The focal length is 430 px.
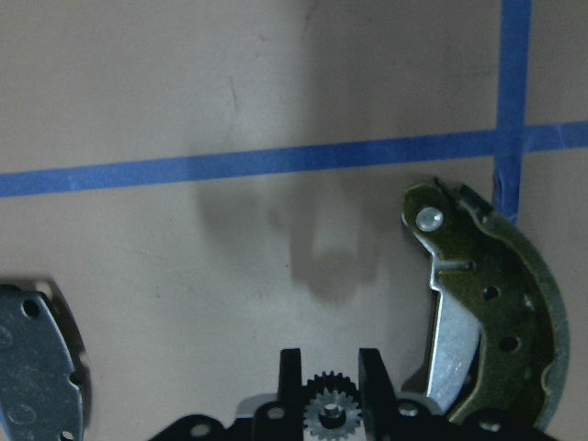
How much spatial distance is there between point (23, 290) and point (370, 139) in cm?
16.4

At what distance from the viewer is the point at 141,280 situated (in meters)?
0.186

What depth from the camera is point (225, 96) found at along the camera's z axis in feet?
0.514

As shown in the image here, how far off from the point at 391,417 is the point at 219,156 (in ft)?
0.355

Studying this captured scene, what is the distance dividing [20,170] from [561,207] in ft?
0.706

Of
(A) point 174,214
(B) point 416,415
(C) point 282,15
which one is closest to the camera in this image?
(B) point 416,415

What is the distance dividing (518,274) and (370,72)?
0.305 feet

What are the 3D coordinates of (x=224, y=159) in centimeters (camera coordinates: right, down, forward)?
(-2.8, -2.4, 16.5)

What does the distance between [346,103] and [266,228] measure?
0.059m

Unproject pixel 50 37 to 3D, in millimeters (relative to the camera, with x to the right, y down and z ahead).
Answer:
(-87, -66, 150)

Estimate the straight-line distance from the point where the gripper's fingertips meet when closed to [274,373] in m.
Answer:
0.050

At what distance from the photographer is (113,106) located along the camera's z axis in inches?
6.24

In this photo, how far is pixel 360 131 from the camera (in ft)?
0.525

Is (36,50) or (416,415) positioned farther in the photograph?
(36,50)

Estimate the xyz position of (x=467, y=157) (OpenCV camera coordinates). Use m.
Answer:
(0.065, -0.025, 0.163)

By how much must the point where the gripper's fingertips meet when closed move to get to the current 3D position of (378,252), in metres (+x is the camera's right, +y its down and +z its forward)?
(0.022, -0.045, 0.018)

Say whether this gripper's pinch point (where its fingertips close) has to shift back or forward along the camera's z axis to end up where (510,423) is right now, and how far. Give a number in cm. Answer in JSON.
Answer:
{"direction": "back", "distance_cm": 5.6}

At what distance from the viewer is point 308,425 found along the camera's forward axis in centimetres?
15.3

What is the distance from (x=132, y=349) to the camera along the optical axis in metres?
0.200

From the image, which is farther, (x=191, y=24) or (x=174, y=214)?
(x=174, y=214)

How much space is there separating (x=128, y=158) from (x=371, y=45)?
0.329 ft

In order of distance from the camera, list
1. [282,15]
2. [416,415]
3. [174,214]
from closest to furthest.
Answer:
[416,415], [282,15], [174,214]

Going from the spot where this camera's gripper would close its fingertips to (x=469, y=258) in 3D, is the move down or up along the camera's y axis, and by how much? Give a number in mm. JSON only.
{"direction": "up", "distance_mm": 44}

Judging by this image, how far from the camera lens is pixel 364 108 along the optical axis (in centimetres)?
15.7

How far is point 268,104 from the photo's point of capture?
15.7 centimetres

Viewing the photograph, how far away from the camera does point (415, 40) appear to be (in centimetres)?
14.8

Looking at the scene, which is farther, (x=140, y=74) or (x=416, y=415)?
(x=140, y=74)
